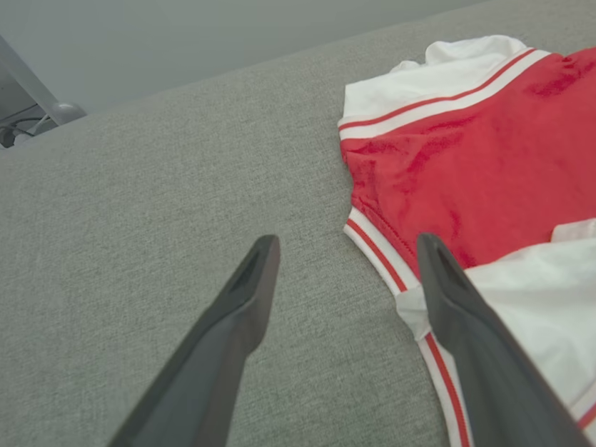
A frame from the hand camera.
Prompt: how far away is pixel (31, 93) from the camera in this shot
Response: about 49.3 cm

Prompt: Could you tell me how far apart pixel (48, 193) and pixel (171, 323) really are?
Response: about 14.8 cm

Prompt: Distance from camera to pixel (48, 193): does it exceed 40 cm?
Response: no

